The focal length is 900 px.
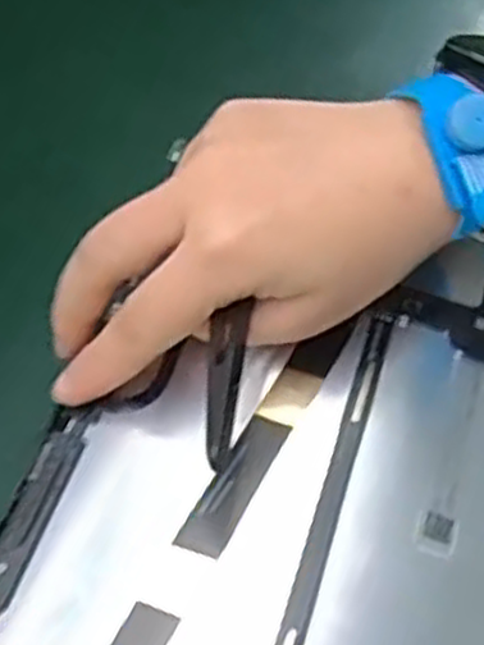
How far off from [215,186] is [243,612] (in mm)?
115

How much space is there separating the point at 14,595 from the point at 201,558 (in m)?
0.052

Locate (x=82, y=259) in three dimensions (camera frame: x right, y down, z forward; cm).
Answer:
(-4.7, -1.9, 26.5)

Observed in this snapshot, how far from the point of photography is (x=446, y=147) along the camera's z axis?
0.252m

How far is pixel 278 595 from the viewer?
0.259m

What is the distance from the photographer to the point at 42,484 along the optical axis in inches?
10.88

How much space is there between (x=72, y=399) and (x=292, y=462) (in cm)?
6.9

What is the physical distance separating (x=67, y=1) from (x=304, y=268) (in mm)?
235

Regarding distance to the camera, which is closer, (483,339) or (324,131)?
(324,131)

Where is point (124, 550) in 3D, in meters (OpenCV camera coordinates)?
(-0.032, 0.062, 0.266)

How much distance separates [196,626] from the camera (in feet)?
0.843

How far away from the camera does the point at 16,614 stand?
262 millimetres

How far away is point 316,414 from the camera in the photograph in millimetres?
280

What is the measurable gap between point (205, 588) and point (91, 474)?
0.047 metres

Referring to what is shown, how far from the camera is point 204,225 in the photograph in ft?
0.807

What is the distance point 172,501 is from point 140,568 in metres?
0.020

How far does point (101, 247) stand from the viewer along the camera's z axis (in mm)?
263

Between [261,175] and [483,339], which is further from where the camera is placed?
[483,339]

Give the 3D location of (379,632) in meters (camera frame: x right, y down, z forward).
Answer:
(0.037, 0.081, 0.258)

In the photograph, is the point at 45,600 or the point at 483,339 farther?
the point at 483,339

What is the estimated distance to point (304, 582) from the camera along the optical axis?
0.848 feet
